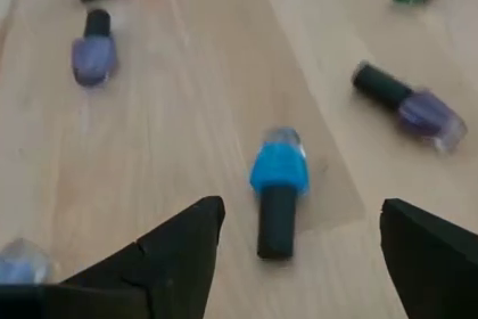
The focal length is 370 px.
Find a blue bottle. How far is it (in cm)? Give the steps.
Location: (278, 178)
Endpoints: (257, 193), (303, 193)
Size in pixels = 303 − 257 = 46 px
Actual size ≈ 2.0 cm
Depth = focal length × actual size / size in pixels = 370 × 2.0 / 46 = 16.1 cm
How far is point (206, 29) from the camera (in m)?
0.25
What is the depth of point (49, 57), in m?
0.24
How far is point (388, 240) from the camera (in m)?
0.10
